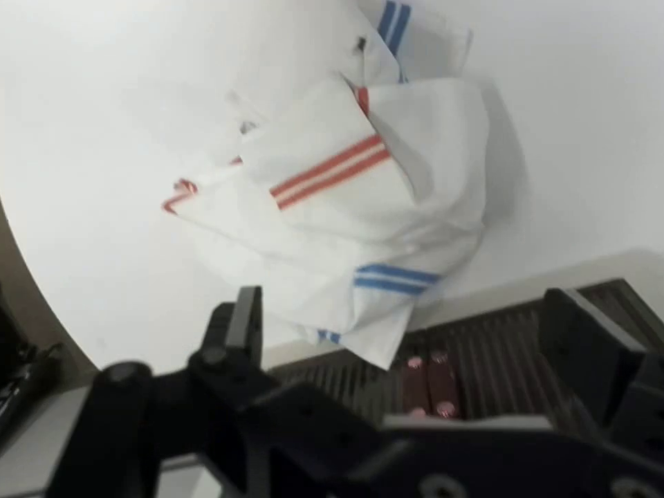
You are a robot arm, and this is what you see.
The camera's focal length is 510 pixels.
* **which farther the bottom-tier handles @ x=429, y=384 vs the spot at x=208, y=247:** spot at x=208, y=247
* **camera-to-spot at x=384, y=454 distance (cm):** 8.1
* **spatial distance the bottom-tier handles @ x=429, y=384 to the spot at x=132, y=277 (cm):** 44.8
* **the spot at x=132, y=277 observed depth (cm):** 71.0
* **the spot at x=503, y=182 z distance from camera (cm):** 56.7
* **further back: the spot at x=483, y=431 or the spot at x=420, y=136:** spot at x=420, y=136
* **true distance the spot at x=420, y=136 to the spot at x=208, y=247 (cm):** 29.2
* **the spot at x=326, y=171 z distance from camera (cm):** 49.5
